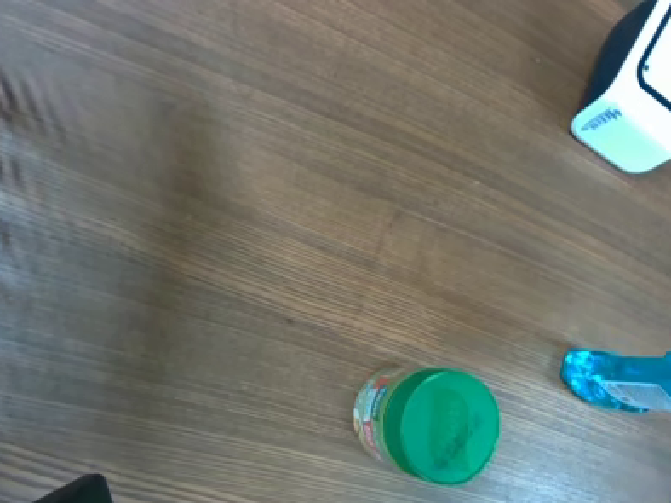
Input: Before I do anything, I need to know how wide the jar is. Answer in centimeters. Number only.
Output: 6.2
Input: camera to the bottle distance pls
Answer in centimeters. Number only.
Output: 34.7
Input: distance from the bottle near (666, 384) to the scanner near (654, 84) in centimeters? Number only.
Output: 23.9
